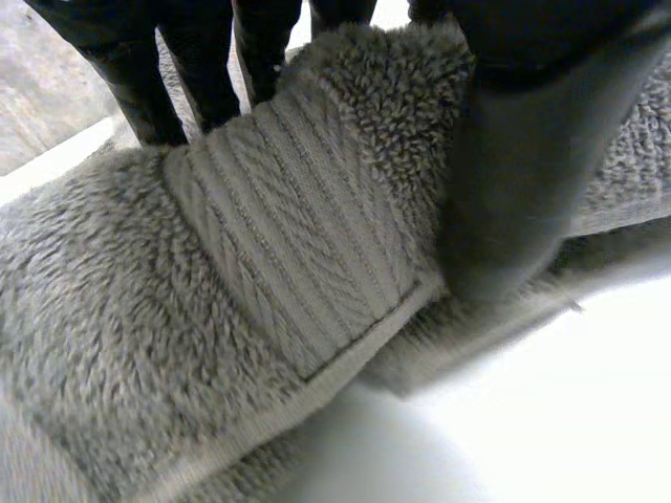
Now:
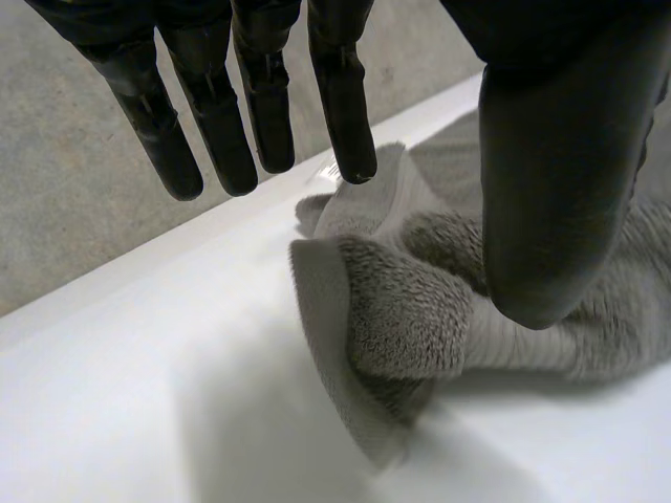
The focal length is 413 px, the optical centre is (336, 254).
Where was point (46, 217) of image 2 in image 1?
out of view
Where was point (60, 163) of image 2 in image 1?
out of view
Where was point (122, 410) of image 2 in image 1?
out of view
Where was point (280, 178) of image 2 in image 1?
[9, 178]
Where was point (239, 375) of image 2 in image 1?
out of view
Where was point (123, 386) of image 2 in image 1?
out of view
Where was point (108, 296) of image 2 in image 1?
out of view
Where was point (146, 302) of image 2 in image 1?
out of view
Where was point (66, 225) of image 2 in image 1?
out of view
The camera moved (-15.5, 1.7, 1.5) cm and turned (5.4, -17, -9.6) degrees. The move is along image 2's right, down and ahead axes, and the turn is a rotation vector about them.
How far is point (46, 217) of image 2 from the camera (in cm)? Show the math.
Match in image 1: out of view, so can't triangulate
Depth: about 54.5 cm
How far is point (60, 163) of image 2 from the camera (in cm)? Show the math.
Match in image 1: out of view, so can't triangulate
Depth: about 53.9 cm
